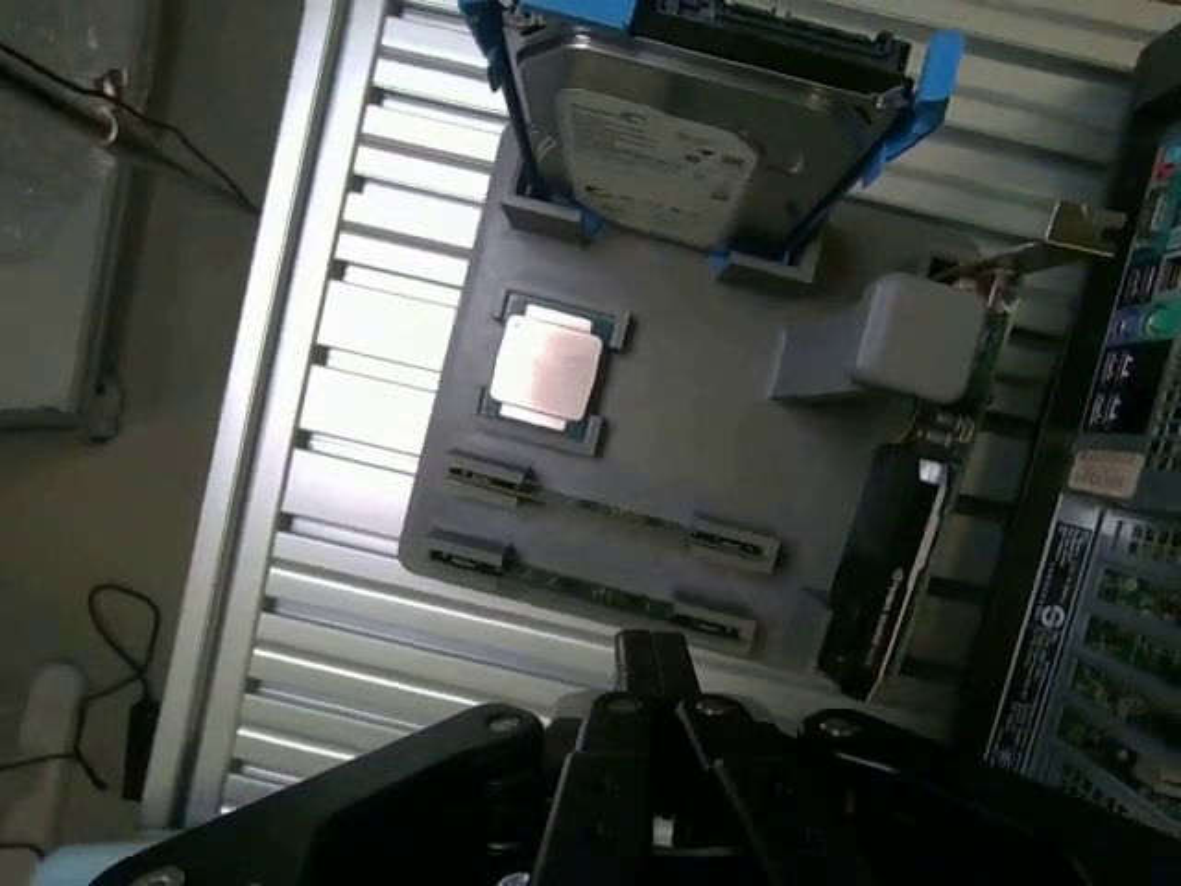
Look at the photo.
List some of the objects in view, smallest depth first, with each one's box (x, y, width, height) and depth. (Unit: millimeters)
1. computer processor: [461, 0, 500, 258], 198 mm
2. silver hard drive: [507, 26, 399, 229], 215 mm
3. open computer case: [960, 30, 221, 804], 296 mm
4. computer processor: [478, 290, 149, 164], 309 mm
5. gray component tray: [400, 137, 576, 533], 321 mm

